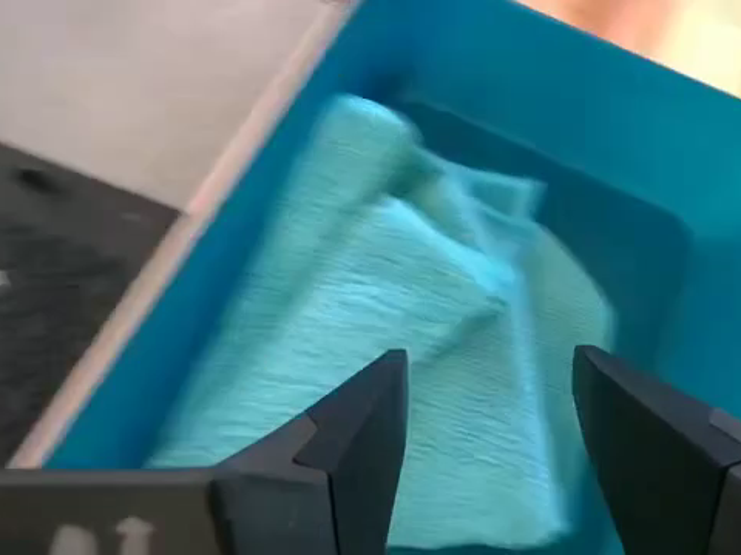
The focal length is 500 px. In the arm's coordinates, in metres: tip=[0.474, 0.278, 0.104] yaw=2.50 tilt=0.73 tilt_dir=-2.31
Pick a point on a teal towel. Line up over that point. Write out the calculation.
Teal towel: pixel (408, 326)
Spot straight below the gripper: (455, 410)
Offset right in the picture ≈ -0.017 m
Offset up in the picture ≈ 0.025 m
Picture right, in the arm's axes = (cos(yaw), sin(yaw)) = (cos(2.50), sin(2.50)) = (-0.801, 0.598)
Picture up, in the arm's axes = (-sin(yaw), cos(yaw)) = (-0.598, -0.801)
Move = offset right × picture right + offset up × picture up = -0.017 × (-0.801, 0.598) + 0.025 × (-0.598, -0.801) = (-0.001, -0.030) m
Target = tip + move = (0.474, 0.278) + (-0.001, -0.030) = (0.473, 0.248) m
Distance to move = √((-0.001)² + (-0.030)²) = 0.030 m
Lined up before the move (within 0.02 m)? 0.030 ≥ 0.02, so no
